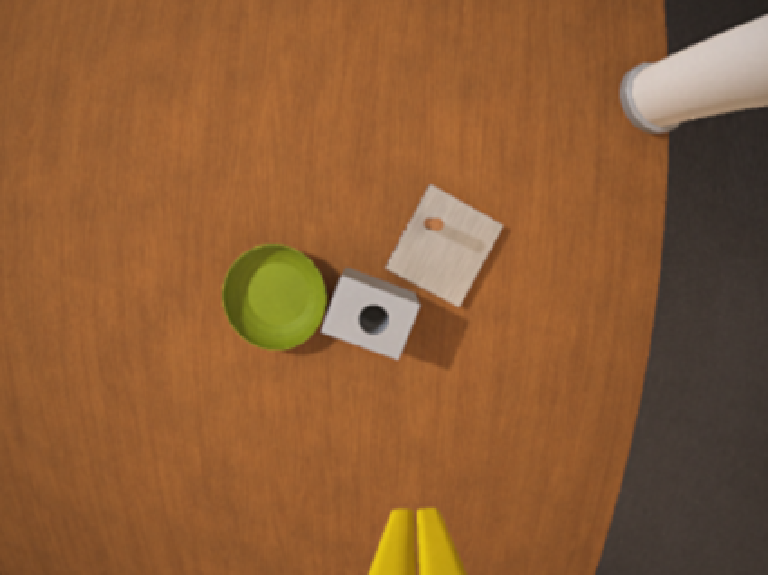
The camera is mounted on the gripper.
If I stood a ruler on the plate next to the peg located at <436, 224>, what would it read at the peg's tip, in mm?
about 63 millimetres
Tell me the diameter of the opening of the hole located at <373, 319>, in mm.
about 30 millimetres
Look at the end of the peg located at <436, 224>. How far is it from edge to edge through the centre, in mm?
about 13 millimetres
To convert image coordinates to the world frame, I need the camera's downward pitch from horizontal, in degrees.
about 82°
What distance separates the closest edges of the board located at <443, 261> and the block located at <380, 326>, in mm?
about 10 millimetres
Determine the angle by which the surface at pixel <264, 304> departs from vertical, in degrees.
about 90°
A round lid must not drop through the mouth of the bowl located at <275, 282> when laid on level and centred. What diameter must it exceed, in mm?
about 112 millimetres
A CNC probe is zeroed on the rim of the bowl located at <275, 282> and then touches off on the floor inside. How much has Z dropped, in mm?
about 27 millimetres
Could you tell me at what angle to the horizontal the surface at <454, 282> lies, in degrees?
about 0°
